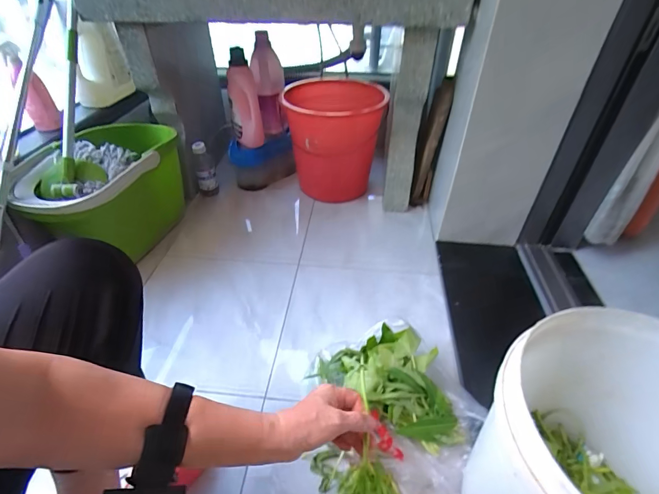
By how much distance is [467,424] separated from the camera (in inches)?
26.65

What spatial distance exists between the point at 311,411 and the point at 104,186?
2.556 feet

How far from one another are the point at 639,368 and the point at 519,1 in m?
0.67

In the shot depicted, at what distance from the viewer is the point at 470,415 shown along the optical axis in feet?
2.24

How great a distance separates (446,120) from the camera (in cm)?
108.9

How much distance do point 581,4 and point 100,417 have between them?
3.232 feet

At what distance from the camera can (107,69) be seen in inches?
47.59

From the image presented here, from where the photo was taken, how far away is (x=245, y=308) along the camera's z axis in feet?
2.96

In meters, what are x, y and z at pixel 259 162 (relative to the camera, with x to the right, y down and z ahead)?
(-0.252, -0.307, 1.322)

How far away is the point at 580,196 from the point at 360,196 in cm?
65.1

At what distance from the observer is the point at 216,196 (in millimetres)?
1363

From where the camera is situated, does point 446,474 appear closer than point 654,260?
Yes

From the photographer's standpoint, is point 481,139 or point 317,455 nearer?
point 317,455

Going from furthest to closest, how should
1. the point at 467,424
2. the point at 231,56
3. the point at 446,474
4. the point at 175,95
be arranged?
the point at 231,56 → the point at 175,95 → the point at 467,424 → the point at 446,474

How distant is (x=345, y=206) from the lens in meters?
1.28

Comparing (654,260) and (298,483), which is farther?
(654,260)

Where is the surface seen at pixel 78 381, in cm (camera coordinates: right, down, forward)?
(-20.6, 11.0, 30.0)

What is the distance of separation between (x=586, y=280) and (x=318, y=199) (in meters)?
0.85

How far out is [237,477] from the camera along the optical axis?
0.63 meters

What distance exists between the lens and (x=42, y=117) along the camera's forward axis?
1.06 meters

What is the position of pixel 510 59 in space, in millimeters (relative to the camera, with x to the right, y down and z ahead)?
(397, -411, 801)

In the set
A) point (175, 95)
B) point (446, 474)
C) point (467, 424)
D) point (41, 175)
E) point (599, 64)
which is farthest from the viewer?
point (175, 95)

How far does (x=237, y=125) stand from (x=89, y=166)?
1.606 ft
